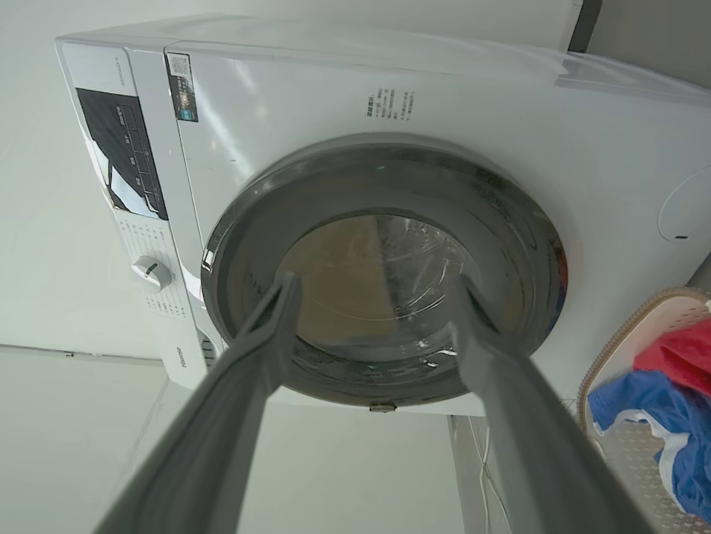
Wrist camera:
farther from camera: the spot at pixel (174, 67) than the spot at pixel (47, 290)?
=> no
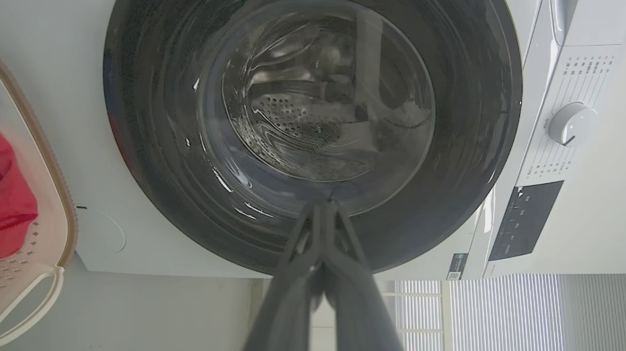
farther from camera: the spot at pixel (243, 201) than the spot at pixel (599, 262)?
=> no
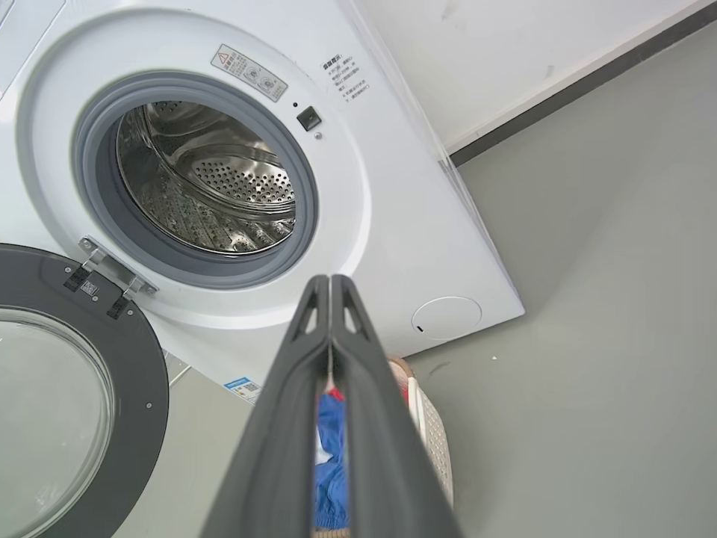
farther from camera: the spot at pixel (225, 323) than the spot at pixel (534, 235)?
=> no
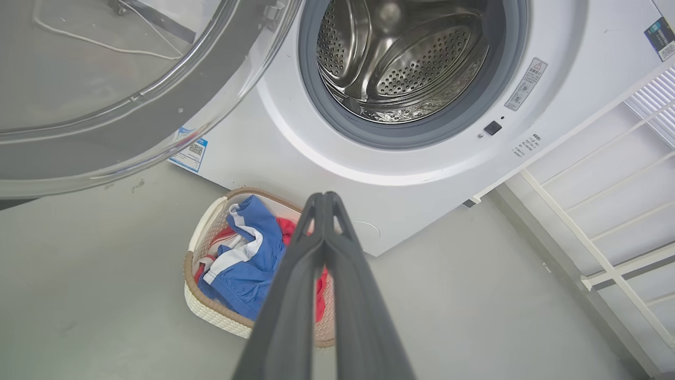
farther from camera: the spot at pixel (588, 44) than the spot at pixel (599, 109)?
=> no
